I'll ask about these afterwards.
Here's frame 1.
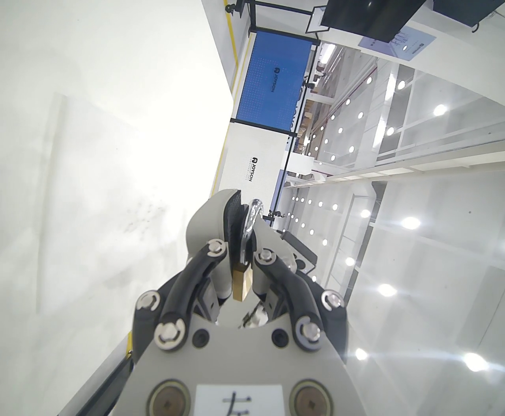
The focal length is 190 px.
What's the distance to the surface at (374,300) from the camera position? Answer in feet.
20.1ft
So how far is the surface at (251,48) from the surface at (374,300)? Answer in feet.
25.4ft
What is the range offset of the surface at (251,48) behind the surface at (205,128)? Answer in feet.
8.5ft
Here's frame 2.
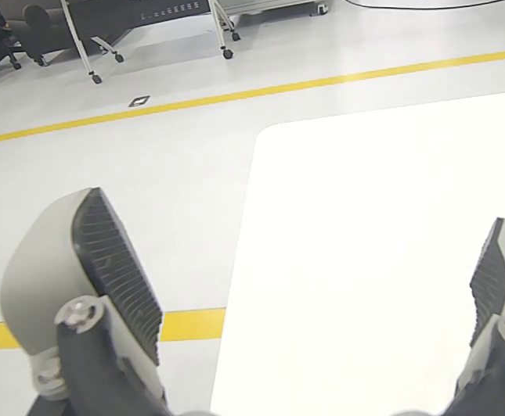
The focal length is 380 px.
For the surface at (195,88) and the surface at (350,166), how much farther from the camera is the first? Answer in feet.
6.5ft
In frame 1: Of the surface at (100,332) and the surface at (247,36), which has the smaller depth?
The surface at (100,332)
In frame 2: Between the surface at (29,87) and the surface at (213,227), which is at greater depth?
The surface at (29,87)
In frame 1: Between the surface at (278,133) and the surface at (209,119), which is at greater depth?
The surface at (278,133)
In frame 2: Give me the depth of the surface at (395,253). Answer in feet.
1.1ft
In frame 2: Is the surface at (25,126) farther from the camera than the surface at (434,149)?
Yes
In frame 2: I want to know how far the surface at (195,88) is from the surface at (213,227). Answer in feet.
4.2ft
